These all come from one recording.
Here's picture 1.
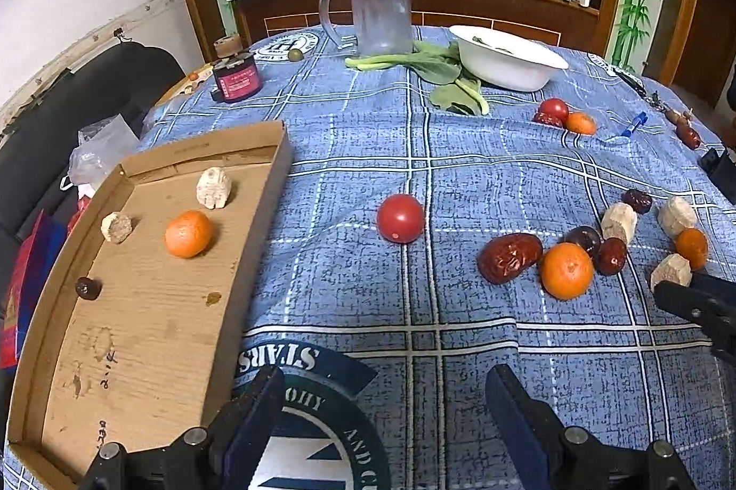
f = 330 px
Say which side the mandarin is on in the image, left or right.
left

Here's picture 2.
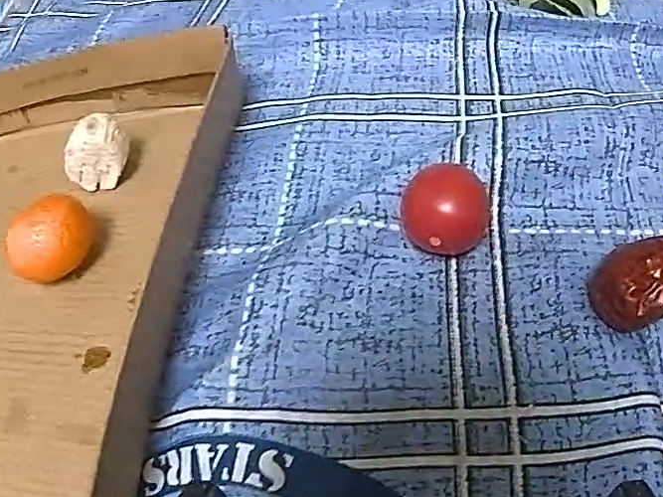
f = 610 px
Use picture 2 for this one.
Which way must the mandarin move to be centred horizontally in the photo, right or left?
right

